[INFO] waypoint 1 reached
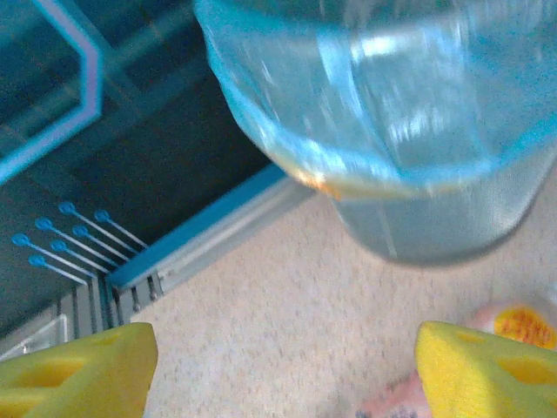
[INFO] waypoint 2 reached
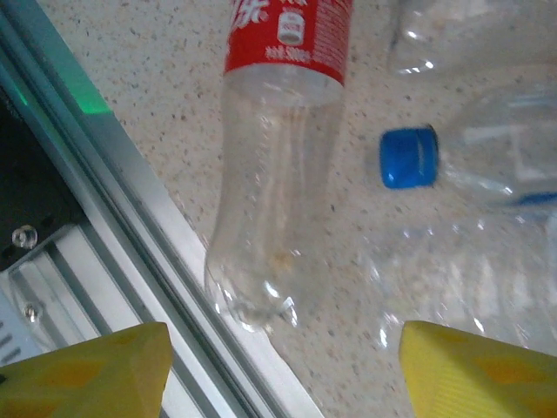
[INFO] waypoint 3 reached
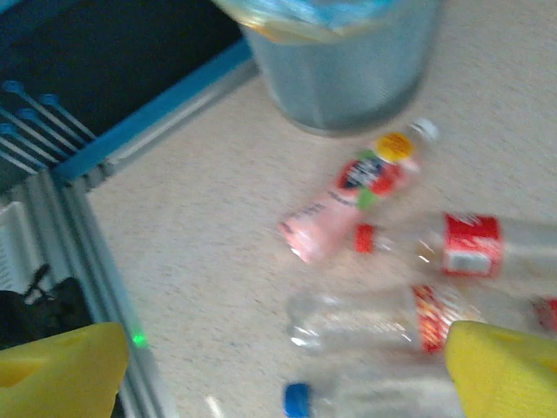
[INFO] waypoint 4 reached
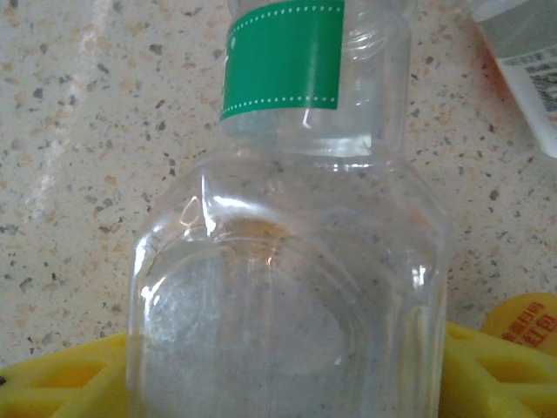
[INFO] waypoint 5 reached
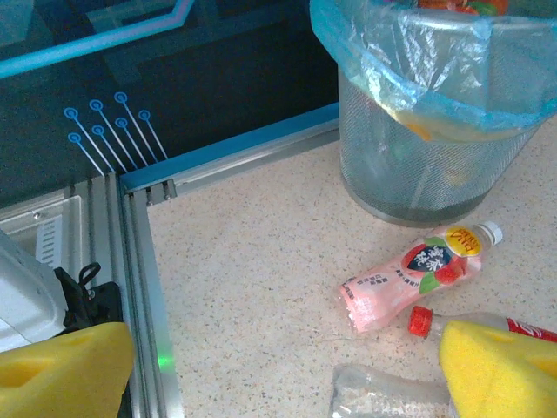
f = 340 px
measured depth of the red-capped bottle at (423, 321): 35.0 centimeters
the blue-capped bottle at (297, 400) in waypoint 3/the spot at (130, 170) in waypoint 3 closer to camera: The blue-capped bottle at (297, 400) in waypoint 3
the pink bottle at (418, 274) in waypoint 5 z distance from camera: 36.1 centimeters
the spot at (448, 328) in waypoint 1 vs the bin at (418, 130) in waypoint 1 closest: The spot at (448, 328) in waypoint 1
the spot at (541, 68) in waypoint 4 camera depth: 8.4 centimeters
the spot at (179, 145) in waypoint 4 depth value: 10.0 centimeters
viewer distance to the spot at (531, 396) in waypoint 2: 5.7 centimeters
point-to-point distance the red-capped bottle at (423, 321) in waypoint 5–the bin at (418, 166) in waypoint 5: 16.3 centimeters
